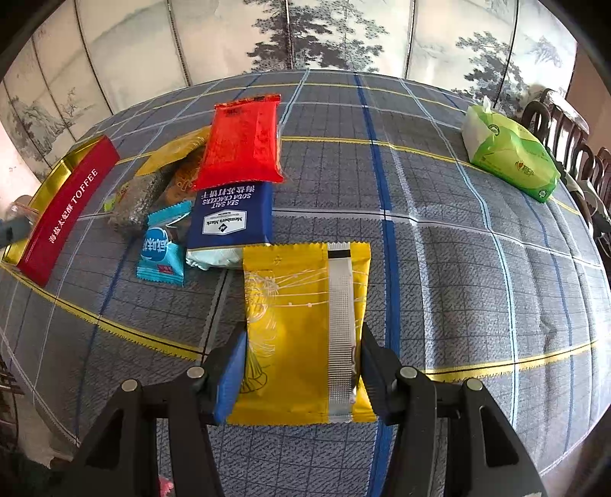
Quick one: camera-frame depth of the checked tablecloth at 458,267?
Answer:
13.6 centimeters.
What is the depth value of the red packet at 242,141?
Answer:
14.6 centimeters.
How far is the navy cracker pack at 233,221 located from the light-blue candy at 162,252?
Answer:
5.2 centimeters.
